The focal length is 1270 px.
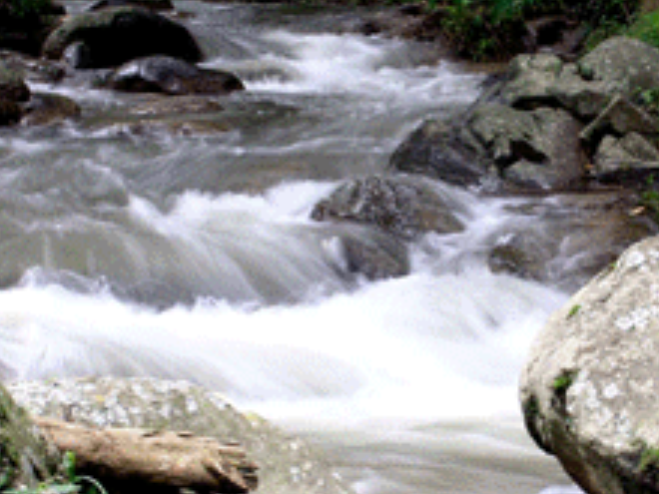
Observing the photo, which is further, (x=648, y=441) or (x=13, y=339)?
(x=13, y=339)

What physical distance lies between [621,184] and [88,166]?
13.8 feet

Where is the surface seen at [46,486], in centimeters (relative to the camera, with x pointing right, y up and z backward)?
(-59, -51, -283)

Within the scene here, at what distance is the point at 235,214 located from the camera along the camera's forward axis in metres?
9.04

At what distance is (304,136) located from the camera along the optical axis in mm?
11276

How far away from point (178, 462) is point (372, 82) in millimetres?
10419

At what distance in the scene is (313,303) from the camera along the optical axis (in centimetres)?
766

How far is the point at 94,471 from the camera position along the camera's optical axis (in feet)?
10.7

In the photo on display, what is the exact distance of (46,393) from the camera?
11.8ft

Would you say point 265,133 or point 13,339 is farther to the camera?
point 265,133

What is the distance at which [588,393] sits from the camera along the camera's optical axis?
385 cm

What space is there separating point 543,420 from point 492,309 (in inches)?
131

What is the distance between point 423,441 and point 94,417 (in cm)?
251

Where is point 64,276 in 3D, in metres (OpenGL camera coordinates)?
(-1.55, -0.17, -7.81)

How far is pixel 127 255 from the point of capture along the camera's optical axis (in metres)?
8.09

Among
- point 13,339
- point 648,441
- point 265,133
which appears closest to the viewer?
point 648,441

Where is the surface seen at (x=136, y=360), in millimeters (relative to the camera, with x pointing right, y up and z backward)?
(-970, -579, -6703)

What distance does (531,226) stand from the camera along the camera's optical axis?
8.27m

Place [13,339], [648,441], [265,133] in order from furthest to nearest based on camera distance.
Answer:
[265,133] → [13,339] → [648,441]

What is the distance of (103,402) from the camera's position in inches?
142

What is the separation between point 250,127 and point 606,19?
12.3 ft

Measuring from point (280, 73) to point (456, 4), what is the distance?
209 cm

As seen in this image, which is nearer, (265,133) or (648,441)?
(648,441)
